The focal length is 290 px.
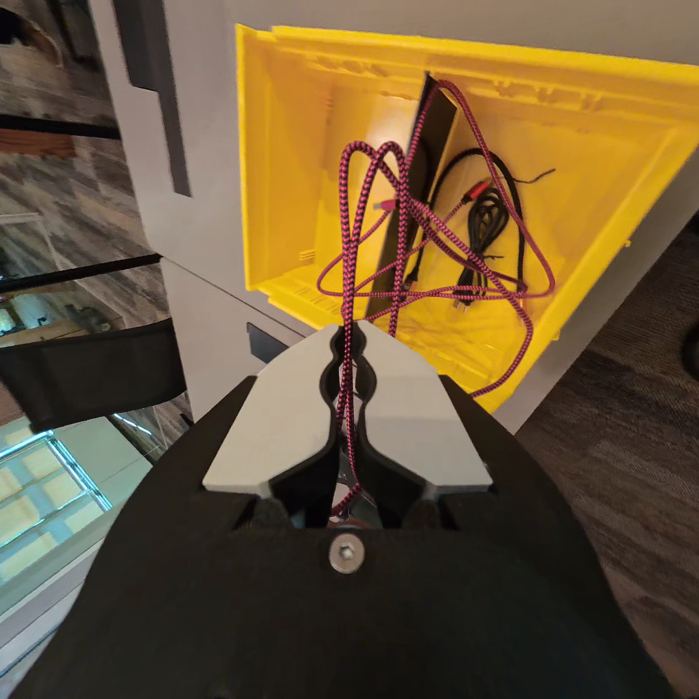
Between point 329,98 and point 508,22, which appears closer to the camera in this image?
point 508,22

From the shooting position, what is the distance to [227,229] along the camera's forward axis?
46.6cm

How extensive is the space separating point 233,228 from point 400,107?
0.30m

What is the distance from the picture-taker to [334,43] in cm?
18.8

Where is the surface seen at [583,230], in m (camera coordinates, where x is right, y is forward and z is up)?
(0.184, 0.231, 0.094)

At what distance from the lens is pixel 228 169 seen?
41.3 cm

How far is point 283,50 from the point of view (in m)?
0.22

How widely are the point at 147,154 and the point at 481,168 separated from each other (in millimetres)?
544

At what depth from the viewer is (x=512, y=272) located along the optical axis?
27.1 cm

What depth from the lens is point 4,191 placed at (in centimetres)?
324.9

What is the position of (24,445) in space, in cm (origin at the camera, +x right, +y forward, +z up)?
(-487.7, 440.2, -144.5)

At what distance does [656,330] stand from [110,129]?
94.95 inches

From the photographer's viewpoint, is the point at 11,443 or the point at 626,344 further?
the point at 11,443

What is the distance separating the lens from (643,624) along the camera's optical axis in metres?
1.12

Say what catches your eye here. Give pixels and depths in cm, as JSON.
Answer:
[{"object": "grey table", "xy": [196, 212], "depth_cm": 49.0}]

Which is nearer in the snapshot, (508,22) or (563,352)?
(508,22)

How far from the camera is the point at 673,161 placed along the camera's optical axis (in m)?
0.16

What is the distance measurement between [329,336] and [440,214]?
231 millimetres
